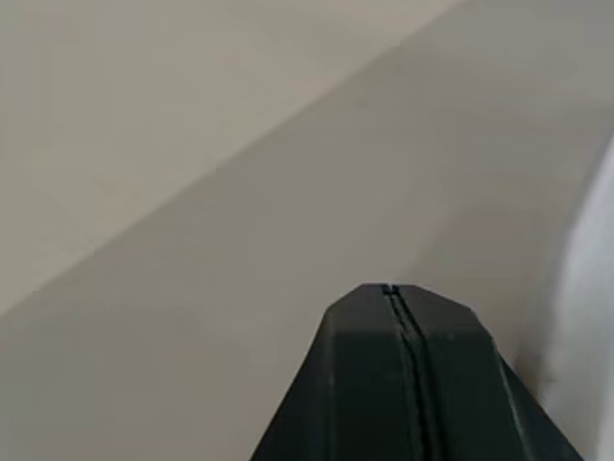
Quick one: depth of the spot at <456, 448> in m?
0.061
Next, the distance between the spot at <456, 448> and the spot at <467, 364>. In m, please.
0.010
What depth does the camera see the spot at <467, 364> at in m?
0.070
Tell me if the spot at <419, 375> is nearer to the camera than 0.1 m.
yep
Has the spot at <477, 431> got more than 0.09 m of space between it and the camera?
nope
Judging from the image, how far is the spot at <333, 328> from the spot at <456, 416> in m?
0.019
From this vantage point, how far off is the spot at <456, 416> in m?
0.064
